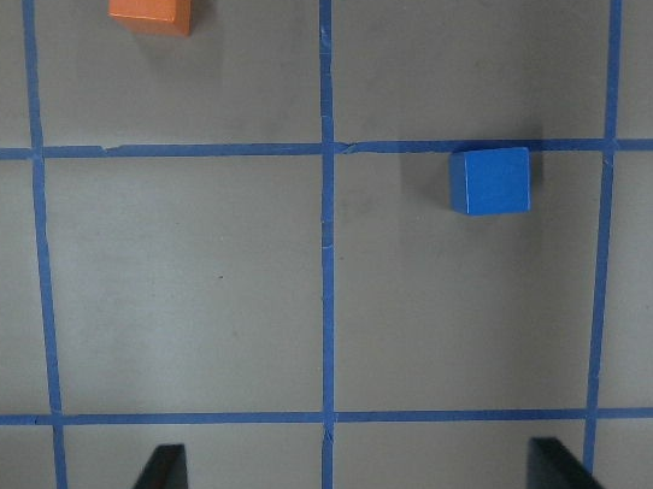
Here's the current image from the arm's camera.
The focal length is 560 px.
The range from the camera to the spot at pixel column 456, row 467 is 51.5 centimetres.
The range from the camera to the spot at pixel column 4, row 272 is 48.3 centimetres.
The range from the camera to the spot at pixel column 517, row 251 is 48.9 centimetres.
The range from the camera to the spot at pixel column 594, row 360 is 50.4 centimetres.
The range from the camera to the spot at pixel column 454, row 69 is 46.8 centimetres.
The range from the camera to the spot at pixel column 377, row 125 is 47.3 centimetres.
